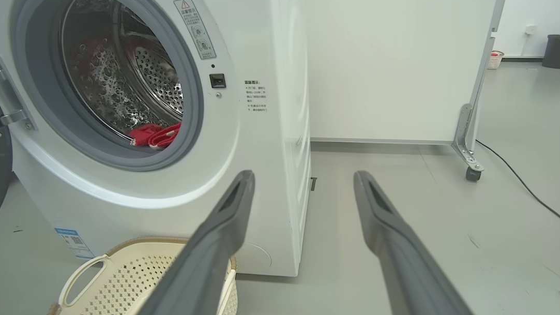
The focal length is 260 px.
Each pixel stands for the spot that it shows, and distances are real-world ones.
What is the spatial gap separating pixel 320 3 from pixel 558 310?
0.949 metres

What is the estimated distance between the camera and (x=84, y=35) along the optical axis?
54.8 centimetres

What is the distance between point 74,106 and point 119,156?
13.4 centimetres

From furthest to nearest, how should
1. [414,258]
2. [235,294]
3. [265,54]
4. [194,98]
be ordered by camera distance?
1. [235,294]
2. [194,98]
3. [265,54]
4. [414,258]

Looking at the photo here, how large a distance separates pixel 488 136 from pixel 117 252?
1.412m

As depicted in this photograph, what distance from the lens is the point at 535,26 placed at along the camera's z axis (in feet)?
7.121

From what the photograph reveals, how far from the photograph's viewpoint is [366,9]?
753mm

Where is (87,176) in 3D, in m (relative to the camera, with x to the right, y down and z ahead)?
(-0.374, 0.036, 0.505)

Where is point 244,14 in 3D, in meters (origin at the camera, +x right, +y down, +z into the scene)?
(-0.042, -0.169, 0.300)

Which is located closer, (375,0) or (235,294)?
(235,294)

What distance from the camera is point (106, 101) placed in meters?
0.604

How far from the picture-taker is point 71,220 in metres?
0.556

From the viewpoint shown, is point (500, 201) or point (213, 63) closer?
point (213, 63)

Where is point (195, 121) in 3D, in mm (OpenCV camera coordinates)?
(-131, -56, 400)

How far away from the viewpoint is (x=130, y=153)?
1.604ft

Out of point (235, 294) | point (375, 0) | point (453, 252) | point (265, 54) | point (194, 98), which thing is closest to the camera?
point (265, 54)

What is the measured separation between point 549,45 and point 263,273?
307.9 cm

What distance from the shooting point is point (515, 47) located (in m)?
2.302

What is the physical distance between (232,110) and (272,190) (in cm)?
14.6

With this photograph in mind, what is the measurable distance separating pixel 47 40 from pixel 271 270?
582 millimetres

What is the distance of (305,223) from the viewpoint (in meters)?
0.723

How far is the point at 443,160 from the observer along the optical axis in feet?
3.156

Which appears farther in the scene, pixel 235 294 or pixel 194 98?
pixel 235 294
